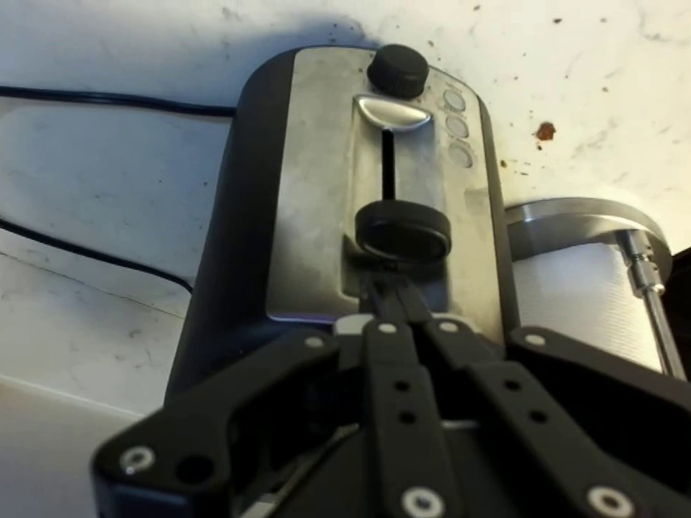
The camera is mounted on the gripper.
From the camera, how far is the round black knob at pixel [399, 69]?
roughly 237 mm
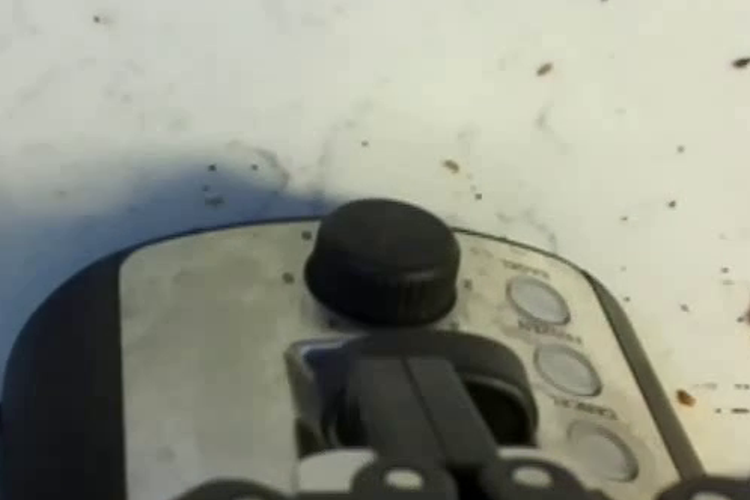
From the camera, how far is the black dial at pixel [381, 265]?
roughly 193 mm
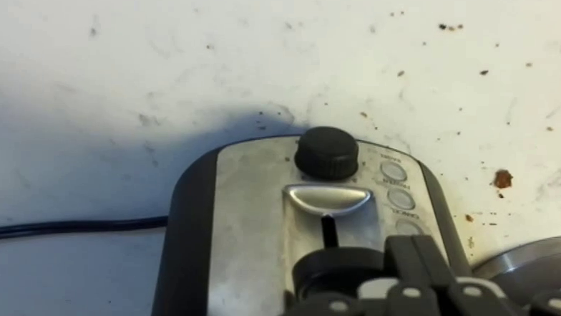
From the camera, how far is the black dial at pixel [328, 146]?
roughly 223 mm
